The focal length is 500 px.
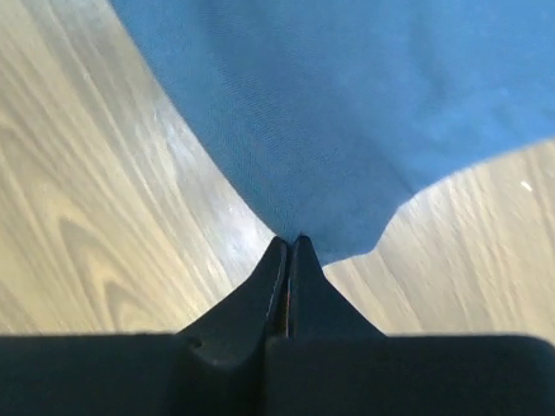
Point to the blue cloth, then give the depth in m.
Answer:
[409, 26], 0.161 m

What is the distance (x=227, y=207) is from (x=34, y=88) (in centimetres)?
8.8

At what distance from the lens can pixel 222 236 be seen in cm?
22.4

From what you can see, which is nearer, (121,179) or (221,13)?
(221,13)

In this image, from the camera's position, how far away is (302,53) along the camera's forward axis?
168 mm

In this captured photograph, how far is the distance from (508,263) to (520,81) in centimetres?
9.2

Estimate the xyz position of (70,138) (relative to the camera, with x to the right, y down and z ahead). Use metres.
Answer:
(-0.083, -0.028, 0.206)

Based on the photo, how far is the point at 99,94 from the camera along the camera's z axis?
0.648 feet

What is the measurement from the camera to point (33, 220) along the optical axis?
0.222m

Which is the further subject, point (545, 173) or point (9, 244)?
point (9, 244)

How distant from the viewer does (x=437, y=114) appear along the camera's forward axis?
0.580 feet

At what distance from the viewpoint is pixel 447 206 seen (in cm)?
21.5

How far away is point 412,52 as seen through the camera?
16.5 cm

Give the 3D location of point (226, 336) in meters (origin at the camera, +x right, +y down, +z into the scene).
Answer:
(-0.008, 0.020, 0.080)

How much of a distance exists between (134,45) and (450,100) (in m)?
0.119

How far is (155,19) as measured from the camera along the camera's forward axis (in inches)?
6.70

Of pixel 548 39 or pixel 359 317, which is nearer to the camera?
pixel 359 317

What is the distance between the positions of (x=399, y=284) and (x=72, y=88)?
163mm
